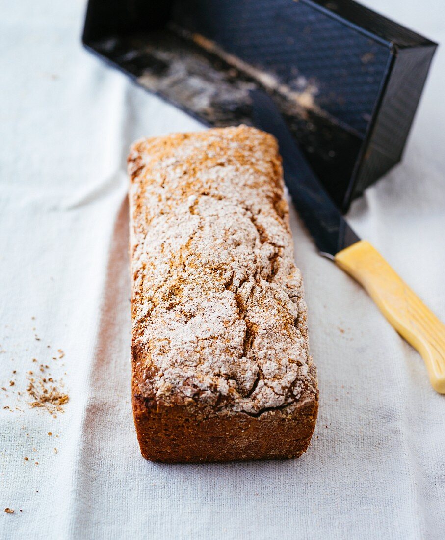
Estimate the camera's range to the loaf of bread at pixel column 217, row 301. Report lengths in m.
0.479 meters
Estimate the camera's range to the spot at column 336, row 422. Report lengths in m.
0.501 meters
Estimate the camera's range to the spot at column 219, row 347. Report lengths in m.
0.460 meters
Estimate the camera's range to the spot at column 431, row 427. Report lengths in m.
0.506 meters
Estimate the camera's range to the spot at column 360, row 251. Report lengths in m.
0.575 meters
